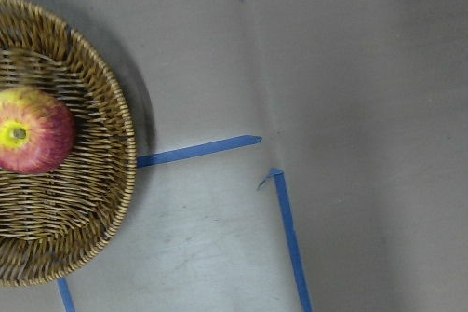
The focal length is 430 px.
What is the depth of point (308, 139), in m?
0.395
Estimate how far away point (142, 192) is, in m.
0.410
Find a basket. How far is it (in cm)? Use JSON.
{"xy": [30, 228], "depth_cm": 41.3}
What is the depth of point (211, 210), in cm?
41.1
